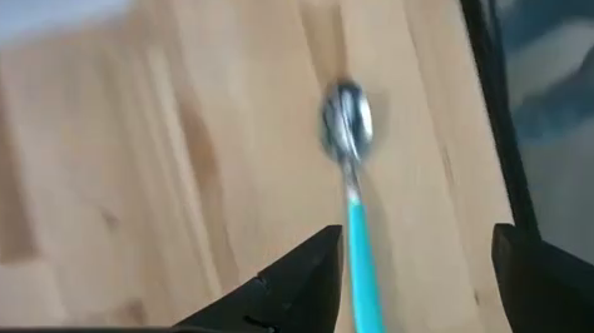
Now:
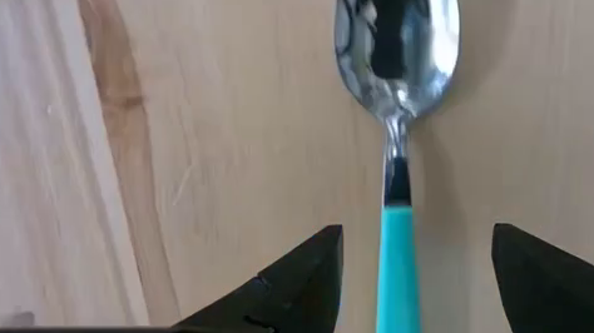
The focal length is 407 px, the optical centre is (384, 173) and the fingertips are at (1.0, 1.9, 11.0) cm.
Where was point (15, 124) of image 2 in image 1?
[137, 186]
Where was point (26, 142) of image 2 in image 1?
[143, 195]
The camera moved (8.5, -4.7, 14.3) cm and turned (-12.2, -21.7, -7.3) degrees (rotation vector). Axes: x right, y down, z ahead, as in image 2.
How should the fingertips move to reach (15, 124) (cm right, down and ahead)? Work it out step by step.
Match in image 1: (137, 186)
Lens distortion: small
Without the rotation = (137, 186) rotated by (12.2, 21.7, 7.3) degrees = (318, 83)
Parallax in x = 318 - 15 = 303 px
Pixels from centre = 318 - 384 = -66 px
Depth = (focal length * move right - pixels from centre * move ahead) / parallax = (407 * 8.5 - (-66) * 14.3) / 303 = (3459.5 - (-943.8)) / 303 = 4403.3 / 303 = 14.5 cm
Right of the camera ≈ -13.3 cm
Down from the camera ≈ -1.8 cm
From the fingertips = (right, down, depth) - fingertips = (-13.3, -1.8, 14.5) - (1.0, 1.9, 11.0) = (-14.3, -3.7, 3.5) cm
Between the fingers? no
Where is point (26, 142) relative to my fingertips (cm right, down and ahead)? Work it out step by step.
Match in image 1: (143, 195)
Lens distortion: small
Without the rotation = (143, 195) rotated by (12.2, 21.7, 7.3) degrees = (322, 92)
Parallax in x = 322 - 26 = 296 px
Pixels from centre = 322 - 384 = -62 px
Depth = (focal length * move right - pixels from centre * move ahead) / parallax = (407 * 8.5 - (-62) * 14.3) / 296 = (3459.5 - (-886.6)) / 296 = 4346.1 / 296 = 14.7 cm
Right of the camera ≈ -13.1 cm
Down from the camera ≈ -1.1 cm
From the fingertips = (right, down, depth) - fingertips = (-13.1, -1.1, 14.7) - (1.0, 1.9, 11.0) = (-14.1, -3.0, 3.7) cm
Between the fingers? no
